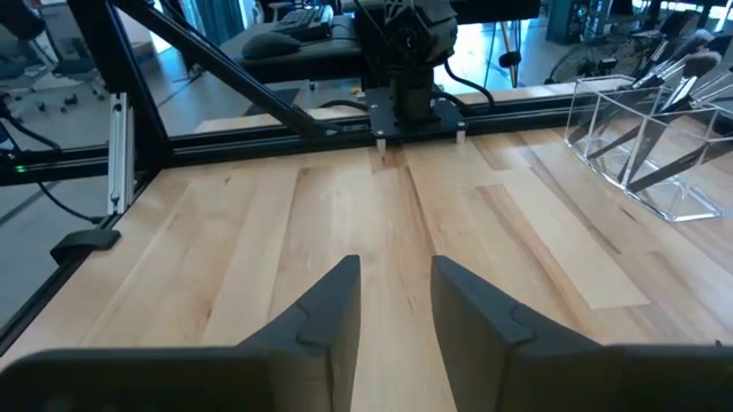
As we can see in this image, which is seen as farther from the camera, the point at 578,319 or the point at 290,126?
the point at 290,126

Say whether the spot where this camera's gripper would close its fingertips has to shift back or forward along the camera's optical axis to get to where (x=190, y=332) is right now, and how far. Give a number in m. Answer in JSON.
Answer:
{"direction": "forward", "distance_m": 0.163}

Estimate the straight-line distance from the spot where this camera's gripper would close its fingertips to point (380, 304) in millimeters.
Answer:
177

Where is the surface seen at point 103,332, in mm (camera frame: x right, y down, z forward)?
(-198, 94, 280)

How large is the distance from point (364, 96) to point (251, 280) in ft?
1.340

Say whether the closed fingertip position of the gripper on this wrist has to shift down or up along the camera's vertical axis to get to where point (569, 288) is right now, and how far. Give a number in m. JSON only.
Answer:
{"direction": "down", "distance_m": 0.041}

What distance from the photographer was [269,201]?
1.355 feet

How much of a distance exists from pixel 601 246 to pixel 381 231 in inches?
7.35

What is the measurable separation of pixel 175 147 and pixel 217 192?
0.146m

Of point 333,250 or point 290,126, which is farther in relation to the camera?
point 290,126

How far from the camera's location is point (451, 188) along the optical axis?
0.404 metres

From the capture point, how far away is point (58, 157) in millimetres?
532

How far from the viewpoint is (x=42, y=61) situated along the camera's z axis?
11.161ft

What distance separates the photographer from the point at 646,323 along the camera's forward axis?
0.244m

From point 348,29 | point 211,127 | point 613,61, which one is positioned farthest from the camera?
point 613,61

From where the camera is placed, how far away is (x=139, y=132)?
0.475 metres

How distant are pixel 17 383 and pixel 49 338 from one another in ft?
1.082

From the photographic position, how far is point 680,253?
292 mm

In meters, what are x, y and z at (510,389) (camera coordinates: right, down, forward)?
(0.025, 0.031, 0.062)

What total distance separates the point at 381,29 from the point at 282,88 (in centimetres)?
38.9

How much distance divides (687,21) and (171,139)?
60.6cm

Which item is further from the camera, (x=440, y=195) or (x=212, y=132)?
(x=212, y=132)

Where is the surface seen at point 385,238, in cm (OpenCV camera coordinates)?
(2.0, 2.8, 34.3)

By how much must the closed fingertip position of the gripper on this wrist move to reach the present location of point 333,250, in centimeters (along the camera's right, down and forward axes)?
(-3.7, 1.9, 22.6)

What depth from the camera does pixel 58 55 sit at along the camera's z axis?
11.278 feet

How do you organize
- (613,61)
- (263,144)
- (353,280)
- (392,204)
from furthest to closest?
(613,61) > (263,144) > (392,204) > (353,280)

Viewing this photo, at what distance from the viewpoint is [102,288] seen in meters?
0.320
